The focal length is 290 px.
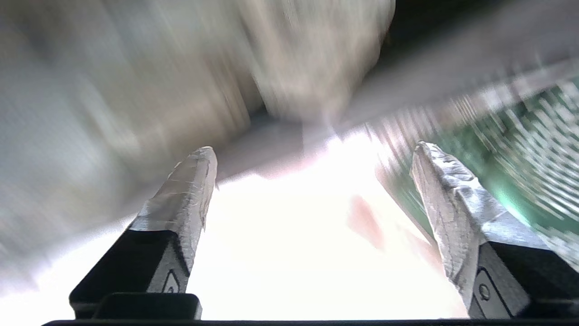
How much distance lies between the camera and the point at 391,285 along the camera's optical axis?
23.92 inches

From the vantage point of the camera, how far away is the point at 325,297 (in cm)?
59.0

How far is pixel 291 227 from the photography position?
1.953ft

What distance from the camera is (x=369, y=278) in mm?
604

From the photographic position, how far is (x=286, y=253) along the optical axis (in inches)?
23.20

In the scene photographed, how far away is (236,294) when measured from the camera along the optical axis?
22.47 inches

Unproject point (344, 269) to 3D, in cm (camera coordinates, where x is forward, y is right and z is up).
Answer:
(59.9, 10.9, -21.8)

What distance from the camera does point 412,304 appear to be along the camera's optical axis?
0.609 m

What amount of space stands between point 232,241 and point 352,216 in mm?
251

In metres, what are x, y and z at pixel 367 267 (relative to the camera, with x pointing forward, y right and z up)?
(0.606, 0.160, -0.216)

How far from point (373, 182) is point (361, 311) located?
0.266 meters

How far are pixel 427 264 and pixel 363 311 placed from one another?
170 millimetres

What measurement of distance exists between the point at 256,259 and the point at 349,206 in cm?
21.9

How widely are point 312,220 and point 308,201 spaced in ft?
0.130

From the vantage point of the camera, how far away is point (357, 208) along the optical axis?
61.4 cm

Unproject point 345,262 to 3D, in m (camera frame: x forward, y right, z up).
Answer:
(0.601, 0.112, -0.205)

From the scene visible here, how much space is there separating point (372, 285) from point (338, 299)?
0.077 m

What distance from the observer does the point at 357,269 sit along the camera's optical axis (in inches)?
23.73
